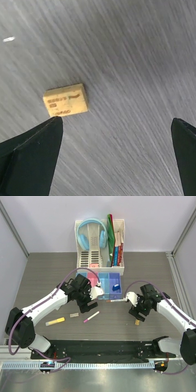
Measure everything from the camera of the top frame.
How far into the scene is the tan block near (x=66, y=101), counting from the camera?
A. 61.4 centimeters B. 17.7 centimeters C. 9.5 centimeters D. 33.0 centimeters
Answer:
B
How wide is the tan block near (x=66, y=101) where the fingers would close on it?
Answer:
2.4 centimeters
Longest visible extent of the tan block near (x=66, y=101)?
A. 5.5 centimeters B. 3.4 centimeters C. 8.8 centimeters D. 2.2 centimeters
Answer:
B
